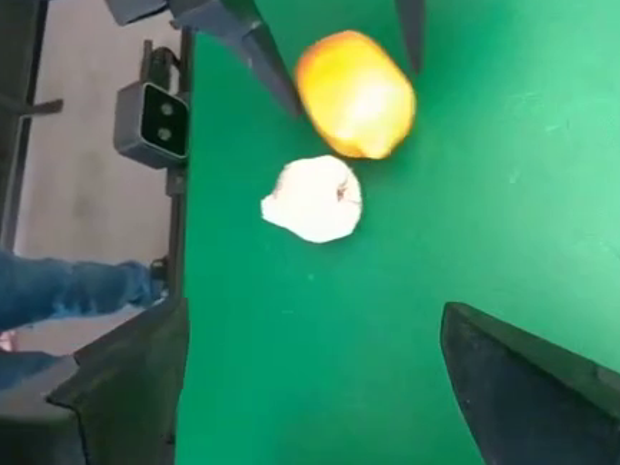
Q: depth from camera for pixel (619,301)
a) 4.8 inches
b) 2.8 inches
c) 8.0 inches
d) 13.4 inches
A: c
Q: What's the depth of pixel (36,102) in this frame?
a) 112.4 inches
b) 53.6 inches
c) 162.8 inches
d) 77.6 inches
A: d
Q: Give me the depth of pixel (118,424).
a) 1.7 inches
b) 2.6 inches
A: b
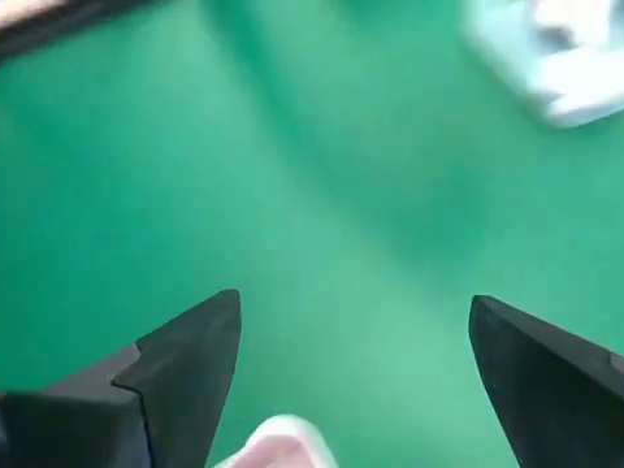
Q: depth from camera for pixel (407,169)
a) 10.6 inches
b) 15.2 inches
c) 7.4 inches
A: b
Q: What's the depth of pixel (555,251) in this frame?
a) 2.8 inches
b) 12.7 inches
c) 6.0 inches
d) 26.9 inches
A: b
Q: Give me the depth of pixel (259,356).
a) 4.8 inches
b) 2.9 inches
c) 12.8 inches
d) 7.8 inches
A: c
